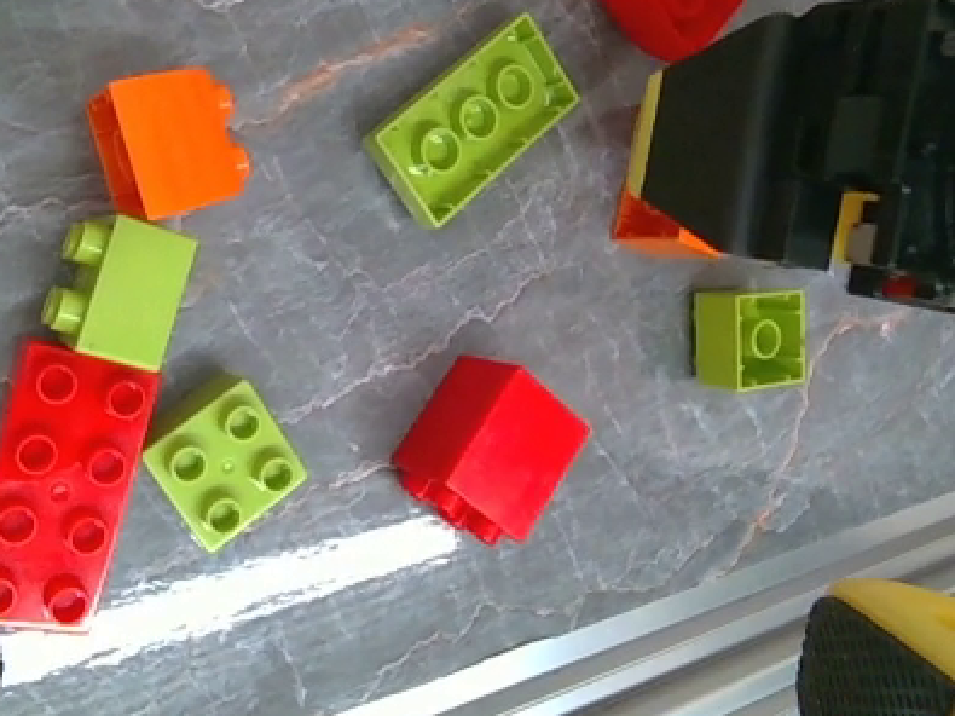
Operator: Seen from the wrist camera, if the gripper carried a box over to the square green brick at [223, 463], which way would the gripper move, left or right?
Robot: left
Operator: Turned a quarter turn clockwise, would the red lego at [487, 451] sit above the square green brick at [223, 463] in the picture?
Robot: no
